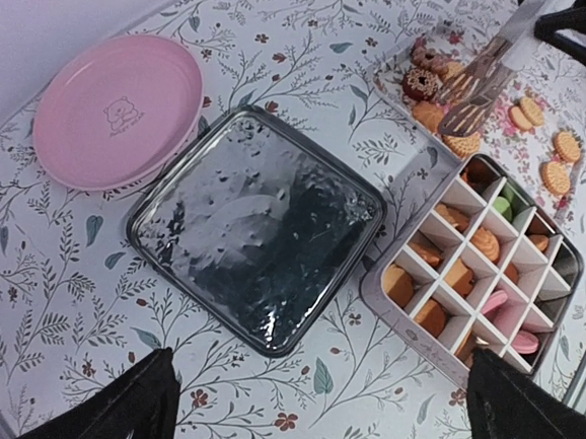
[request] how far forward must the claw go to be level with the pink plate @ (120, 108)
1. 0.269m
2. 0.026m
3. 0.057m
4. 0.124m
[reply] 1
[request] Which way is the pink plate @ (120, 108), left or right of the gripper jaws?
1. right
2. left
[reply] 2
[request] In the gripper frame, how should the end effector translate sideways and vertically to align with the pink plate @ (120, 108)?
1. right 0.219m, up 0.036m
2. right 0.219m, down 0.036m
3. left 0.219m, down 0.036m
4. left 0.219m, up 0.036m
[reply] 4
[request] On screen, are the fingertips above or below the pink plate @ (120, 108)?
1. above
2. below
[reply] 2
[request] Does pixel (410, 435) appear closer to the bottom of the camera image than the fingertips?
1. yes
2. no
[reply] 1
